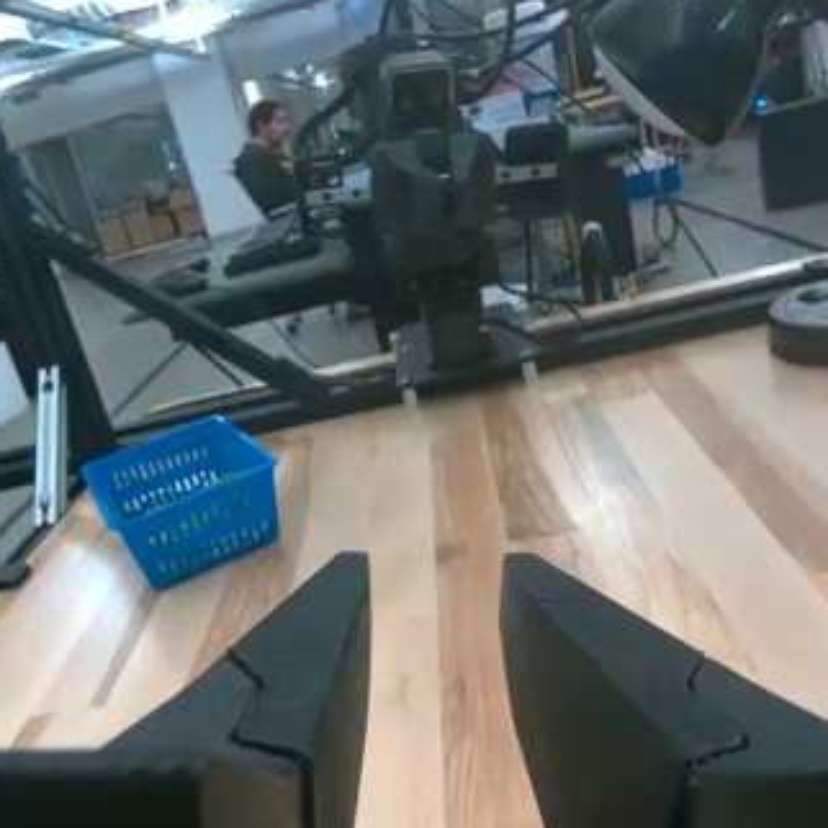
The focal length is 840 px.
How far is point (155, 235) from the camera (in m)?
4.390
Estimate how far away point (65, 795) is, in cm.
3.6
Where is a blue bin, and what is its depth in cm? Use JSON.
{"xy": [204, 520], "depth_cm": 53.2}
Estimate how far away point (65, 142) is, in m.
4.233
